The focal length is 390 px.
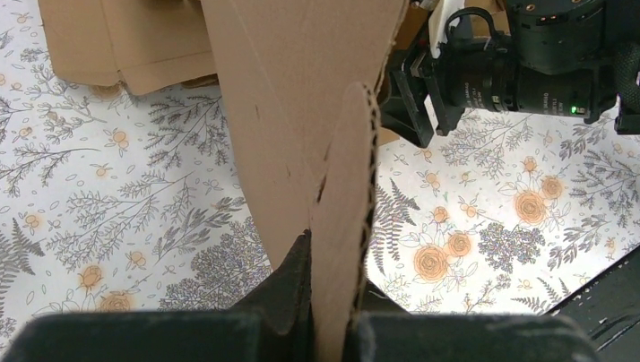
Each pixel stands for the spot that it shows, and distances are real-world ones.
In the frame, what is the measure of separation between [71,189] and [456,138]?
0.431 m

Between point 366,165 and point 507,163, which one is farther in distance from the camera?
point 507,163

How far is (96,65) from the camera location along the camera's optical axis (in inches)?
16.09

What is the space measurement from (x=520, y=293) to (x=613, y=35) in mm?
297

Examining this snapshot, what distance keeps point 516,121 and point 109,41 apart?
48.7 centimetres

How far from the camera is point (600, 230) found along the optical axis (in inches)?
18.03

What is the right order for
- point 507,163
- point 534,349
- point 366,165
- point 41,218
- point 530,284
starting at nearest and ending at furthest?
point 534,349 → point 366,165 → point 41,218 → point 530,284 → point 507,163

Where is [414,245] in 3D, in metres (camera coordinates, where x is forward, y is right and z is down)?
(0.425, 0.106, 0.073)

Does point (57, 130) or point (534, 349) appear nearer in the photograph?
point (534, 349)

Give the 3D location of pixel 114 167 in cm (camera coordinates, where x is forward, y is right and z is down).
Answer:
(40.8, -21.6, -1.4)

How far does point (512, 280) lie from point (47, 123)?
53.6 centimetres

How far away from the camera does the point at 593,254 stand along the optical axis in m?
0.449

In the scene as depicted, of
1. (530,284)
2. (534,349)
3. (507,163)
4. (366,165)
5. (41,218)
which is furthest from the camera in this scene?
(507,163)

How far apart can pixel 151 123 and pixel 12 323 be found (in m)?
0.231

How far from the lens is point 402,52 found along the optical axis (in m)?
0.303

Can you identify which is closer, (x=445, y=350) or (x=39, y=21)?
(x=445, y=350)

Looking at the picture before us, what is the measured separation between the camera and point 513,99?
0.292 meters

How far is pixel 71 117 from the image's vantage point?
0.417 m

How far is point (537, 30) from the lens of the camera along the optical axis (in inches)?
9.01

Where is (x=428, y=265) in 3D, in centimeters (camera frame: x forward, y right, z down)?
(42.0, 12.1, 9.4)

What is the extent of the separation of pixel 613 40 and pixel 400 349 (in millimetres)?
278

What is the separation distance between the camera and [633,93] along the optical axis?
9.25 inches

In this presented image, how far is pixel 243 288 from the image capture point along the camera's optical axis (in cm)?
39.0
